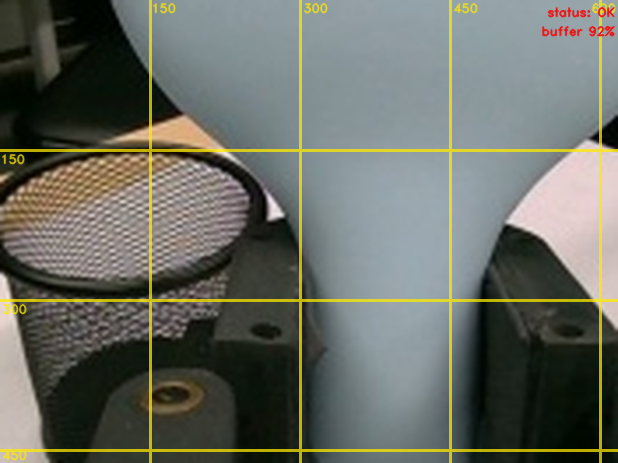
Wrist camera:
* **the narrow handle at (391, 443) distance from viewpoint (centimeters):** 9.0
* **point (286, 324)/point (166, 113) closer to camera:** point (286, 324)
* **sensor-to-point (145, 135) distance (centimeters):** 56.1
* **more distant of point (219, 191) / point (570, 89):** point (219, 191)
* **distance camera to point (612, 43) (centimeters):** 7.8
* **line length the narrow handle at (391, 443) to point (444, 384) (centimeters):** 1.0
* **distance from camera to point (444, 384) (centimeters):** 9.1
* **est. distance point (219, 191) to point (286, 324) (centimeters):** 19.7
